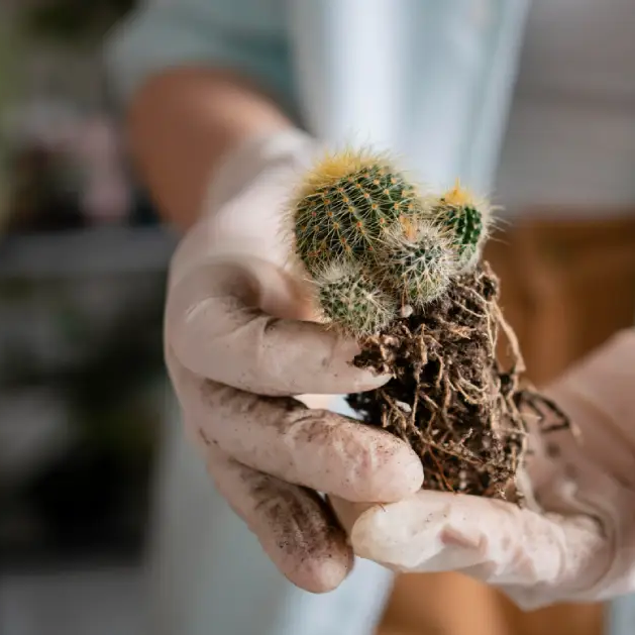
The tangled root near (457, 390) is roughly 4 cm across.
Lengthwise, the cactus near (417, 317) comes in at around 10 cm.
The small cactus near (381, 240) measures 5 cm across.
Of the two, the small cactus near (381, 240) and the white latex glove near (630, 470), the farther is the white latex glove.
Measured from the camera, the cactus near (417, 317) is 40 cm away.
